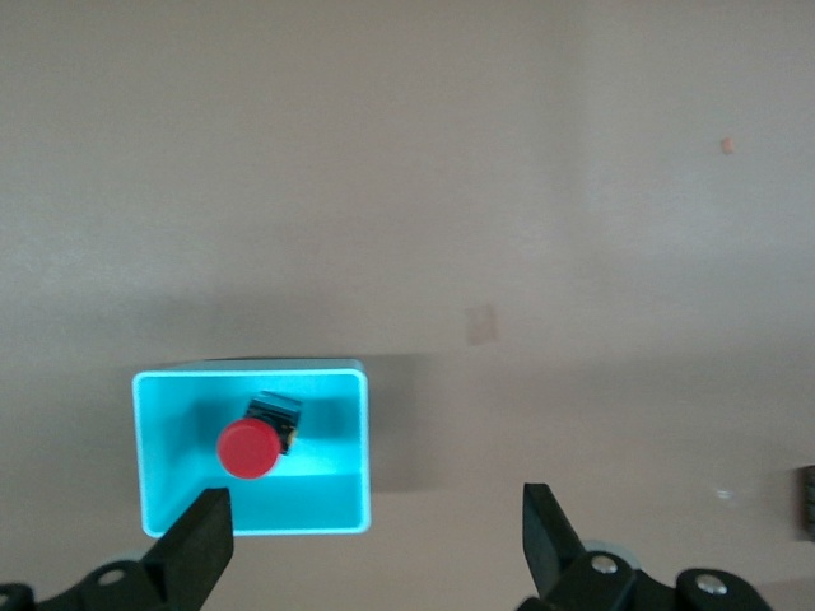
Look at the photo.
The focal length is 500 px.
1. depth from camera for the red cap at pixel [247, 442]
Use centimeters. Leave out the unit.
29.9
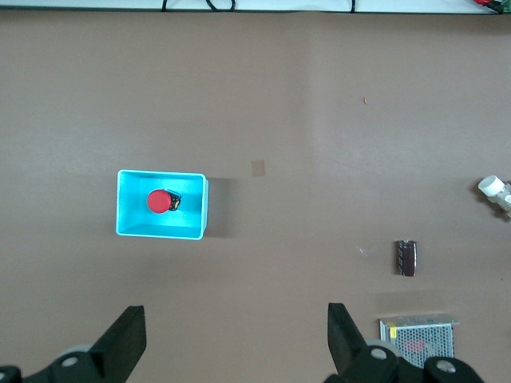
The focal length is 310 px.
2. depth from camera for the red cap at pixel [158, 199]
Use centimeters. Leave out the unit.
49.5
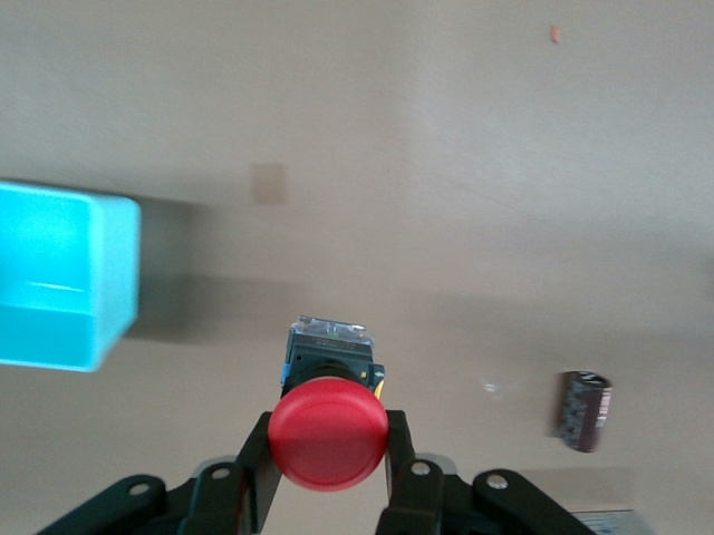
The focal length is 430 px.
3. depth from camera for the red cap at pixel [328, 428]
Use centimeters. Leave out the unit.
13.1
